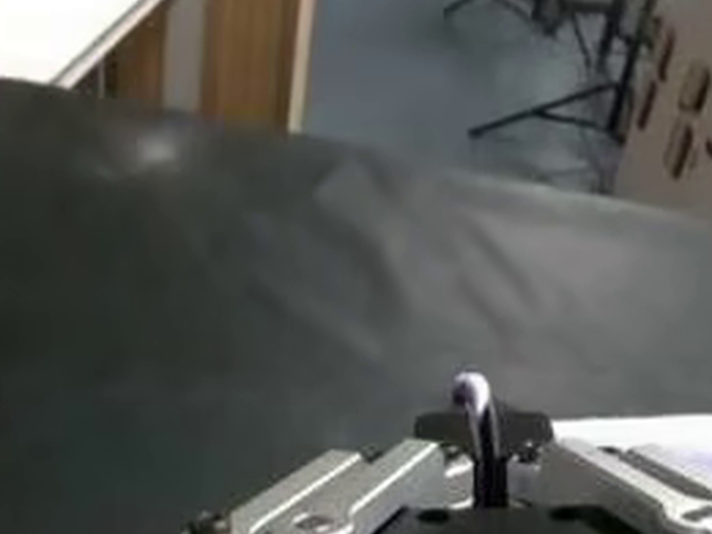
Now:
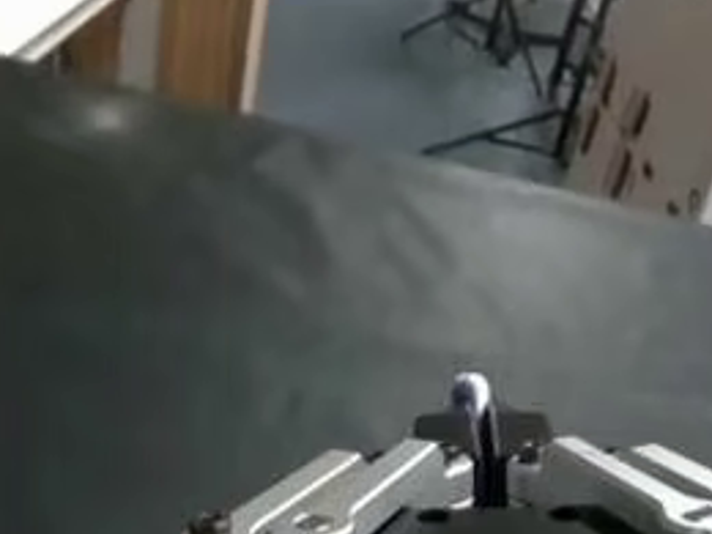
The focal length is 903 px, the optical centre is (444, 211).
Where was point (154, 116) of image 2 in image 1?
[206, 144]
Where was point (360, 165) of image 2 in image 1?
[429, 189]
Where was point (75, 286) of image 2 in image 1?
[132, 357]
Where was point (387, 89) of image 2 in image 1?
[434, 66]
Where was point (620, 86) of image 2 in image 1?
[678, 58]
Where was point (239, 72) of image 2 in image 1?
[288, 71]
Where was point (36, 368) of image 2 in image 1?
[95, 463]
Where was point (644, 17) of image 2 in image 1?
out of view
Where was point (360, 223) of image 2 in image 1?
[434, 259]
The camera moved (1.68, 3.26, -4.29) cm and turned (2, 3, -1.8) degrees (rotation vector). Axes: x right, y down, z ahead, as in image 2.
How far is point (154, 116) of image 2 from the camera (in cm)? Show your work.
Match in image 1: (206, 144)
Lens distortion: small
Corrected for the turn = (206, 144) rotated by (-2, -3, 1.8) degrees = (157, 167)
Parallax in y = 167 - 116 = 51 px
Pixels from centre = 167 - 211 = -44 px
Depth = (focal length * move down - pixels from centre * move ahead) / parallax = (903 * 3.26 - (-44) * (-4.29)) / 51 = (2943.78 - 188.76) / 51 = 2755.02 / 51 = 54.0 cm
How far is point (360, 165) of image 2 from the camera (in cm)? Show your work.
Match in image 1: (429, 189)
Lens distortion: small
Corrected for the turn = (429, 189) rotated by (-2, -3, 1.8) degrees = (382, 219)
Parallax in y = 219 - 165 = 54 px
Pixels from centre = 219 - 211 = 8 px
Depth = (focal length * move down - pixels from centre * move ahead) / parallax = (903 * 3.26 - 8 * (-4.29)) / 54 = (2943.78 - (-34.32)) / 54 = 2978.1 / 54 = 55.1 cm
